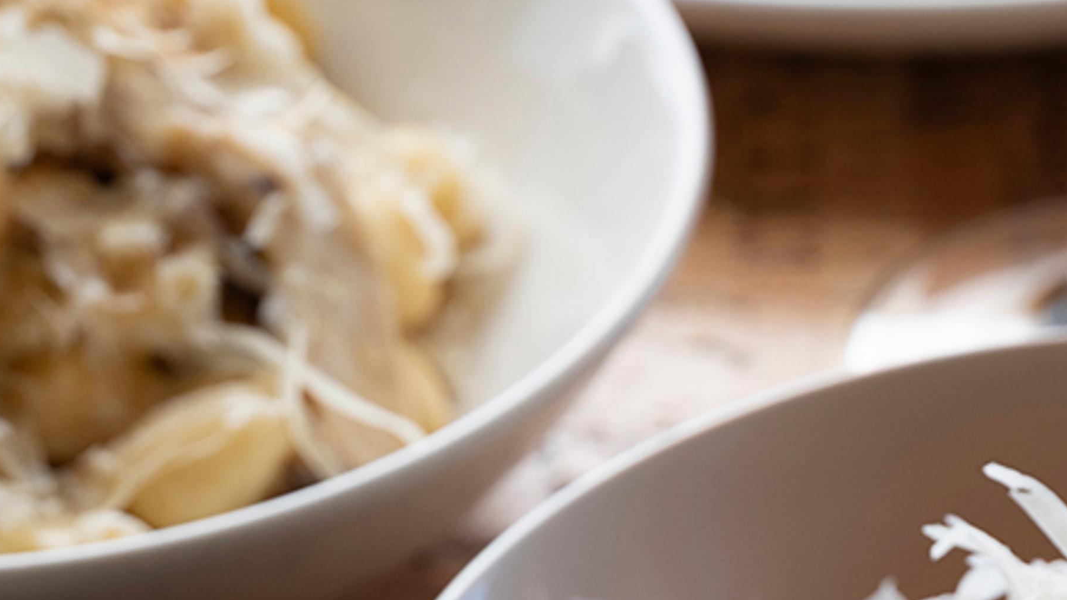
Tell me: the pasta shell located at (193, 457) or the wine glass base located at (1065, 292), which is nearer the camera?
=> The pasta shell
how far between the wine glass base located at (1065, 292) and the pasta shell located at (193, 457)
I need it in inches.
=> Approximately 5.7 inches
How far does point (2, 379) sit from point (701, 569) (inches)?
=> Approximately 4.0 inches
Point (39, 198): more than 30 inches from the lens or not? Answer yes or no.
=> No
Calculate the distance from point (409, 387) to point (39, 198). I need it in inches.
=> Approximately 2.1 inches
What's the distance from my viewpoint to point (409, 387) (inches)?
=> Approximately 21.6 inches
